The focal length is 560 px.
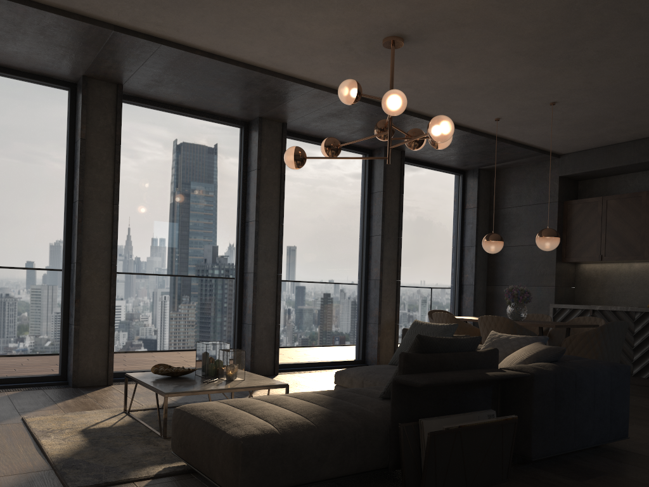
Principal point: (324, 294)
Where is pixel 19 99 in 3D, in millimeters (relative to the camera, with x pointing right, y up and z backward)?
(-2907, 1866, -5343)

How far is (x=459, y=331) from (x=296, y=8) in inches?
133

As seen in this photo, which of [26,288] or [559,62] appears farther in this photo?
[26,288]

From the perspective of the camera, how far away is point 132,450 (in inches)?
131

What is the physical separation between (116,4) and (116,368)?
3486 millimetres

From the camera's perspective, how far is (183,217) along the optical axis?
629 centimetres

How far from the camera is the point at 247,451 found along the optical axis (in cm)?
248

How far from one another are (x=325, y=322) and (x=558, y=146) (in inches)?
153

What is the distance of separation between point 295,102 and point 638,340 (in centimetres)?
500

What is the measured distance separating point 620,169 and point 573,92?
2.38 m

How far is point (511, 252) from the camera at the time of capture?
850 centimetres

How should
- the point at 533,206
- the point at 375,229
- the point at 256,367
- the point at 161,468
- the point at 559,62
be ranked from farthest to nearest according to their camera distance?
the point at 533,206, the point at 375,229, the point at 256,367, the point at 559,62, the point at 161,468

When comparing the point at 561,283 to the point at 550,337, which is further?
the point at 561,283

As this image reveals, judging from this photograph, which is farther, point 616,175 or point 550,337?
point 616,175

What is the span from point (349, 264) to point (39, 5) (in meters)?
4.61

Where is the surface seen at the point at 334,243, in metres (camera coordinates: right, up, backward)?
(0.14, 0.69, -7.49)

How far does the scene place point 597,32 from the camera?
4.28m

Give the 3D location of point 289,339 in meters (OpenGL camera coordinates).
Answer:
(-0.44, -0.57, -7.12)

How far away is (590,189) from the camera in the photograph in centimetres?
801

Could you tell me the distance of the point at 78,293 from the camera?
540 centimetres

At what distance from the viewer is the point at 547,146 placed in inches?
295

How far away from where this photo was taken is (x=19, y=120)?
535 cm

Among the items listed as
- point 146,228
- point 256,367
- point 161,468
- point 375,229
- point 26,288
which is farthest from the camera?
point 375,229
